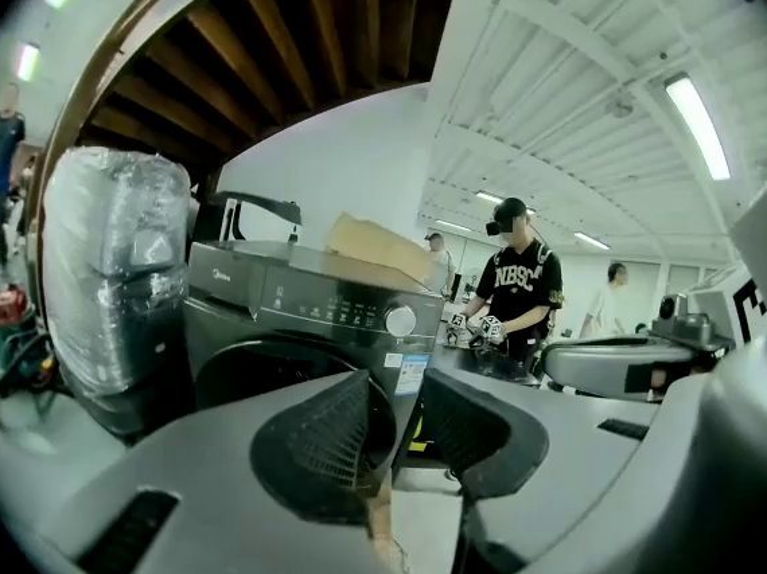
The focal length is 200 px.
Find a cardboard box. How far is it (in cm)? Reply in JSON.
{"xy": [359, 239], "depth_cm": 101.8}
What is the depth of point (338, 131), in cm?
141.5
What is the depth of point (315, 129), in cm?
139.7
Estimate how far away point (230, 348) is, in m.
0.357
